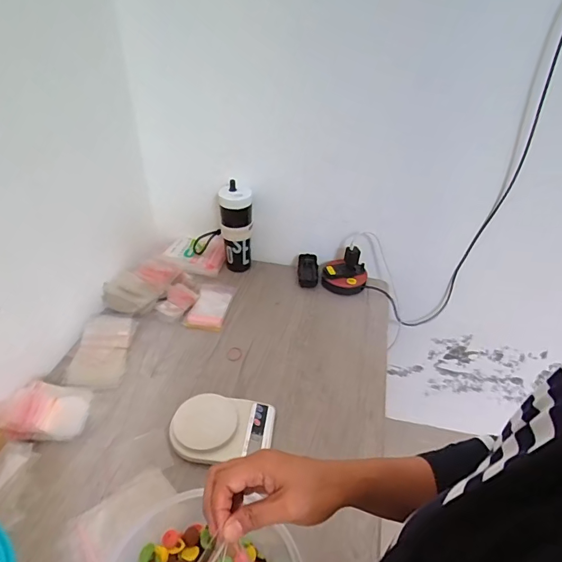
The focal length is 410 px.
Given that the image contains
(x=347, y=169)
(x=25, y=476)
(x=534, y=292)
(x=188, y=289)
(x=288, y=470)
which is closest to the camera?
(x=288, y=470)

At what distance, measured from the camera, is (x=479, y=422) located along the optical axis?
4.688 ft

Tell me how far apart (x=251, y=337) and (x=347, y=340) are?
0.230 metres

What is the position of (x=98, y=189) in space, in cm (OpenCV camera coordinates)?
(-49.4, -24.7, 111.7)

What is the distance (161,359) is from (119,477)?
0.253 m

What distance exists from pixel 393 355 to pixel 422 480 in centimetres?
97.5

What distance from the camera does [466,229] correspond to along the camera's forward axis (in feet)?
3.394

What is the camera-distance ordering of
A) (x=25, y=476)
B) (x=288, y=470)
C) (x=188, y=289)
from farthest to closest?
1. (x=188, y=289)
2. (x=25, y=476)
3. (x=288, y=470)

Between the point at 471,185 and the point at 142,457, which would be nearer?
the point at 142,457

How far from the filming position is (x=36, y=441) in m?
0.710

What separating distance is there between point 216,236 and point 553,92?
81.1 centimetres

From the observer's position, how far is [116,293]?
959 millimetres

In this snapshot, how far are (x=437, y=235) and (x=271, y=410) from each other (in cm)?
61.1

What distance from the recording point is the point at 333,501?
353 millimetres

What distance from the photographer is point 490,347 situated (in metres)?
1.235

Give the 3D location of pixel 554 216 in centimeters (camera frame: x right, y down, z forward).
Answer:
(66.4, -15.6, 100.1)

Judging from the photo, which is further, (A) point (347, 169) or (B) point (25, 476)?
(A) point (347, 169)

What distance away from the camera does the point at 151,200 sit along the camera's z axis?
1147mm

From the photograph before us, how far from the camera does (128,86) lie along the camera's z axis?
2.986ft

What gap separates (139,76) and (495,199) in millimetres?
852

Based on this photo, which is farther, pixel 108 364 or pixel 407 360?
pixel 407 360

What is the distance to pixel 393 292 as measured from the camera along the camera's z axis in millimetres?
1166

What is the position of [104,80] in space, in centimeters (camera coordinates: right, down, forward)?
(-39.1, -44.3, 91.2)
